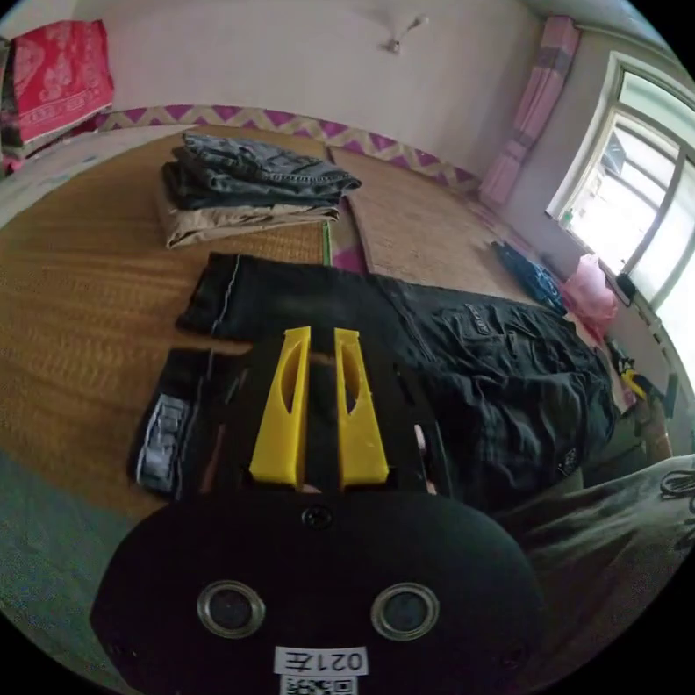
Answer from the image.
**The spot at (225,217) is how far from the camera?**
Roughly 16.1 inches

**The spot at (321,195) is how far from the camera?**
Roughly 21.1 inches

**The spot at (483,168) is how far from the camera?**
Roughly 76.1 inches

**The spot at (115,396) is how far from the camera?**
Roughly 8.0 inches

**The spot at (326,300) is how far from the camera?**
Roughly 15.9 inches

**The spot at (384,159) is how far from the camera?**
Roughly 73.0 inches

